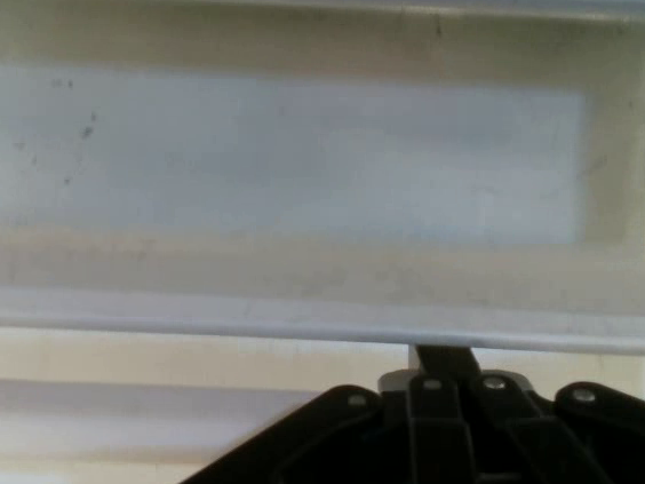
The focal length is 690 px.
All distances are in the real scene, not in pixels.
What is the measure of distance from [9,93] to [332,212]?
178mm

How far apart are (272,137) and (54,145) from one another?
0.112 metres

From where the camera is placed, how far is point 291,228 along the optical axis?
0.362m

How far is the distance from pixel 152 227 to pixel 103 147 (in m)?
0.048

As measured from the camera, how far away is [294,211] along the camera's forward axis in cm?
36.4

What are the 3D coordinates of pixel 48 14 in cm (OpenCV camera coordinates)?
(-14.4, -12.0, 36.6)

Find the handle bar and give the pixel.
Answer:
[287,318]

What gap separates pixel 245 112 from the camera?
0.364 metres

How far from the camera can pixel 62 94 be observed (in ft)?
1.182

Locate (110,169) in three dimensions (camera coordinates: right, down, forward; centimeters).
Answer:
(-10.9, -3.7, 35.4)

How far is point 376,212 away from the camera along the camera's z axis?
365 millimetres

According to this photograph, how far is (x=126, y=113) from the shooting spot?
36.0cm

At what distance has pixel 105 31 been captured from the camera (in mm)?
366

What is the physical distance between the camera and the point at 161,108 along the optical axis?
361mm

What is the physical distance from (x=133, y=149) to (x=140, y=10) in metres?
0.075
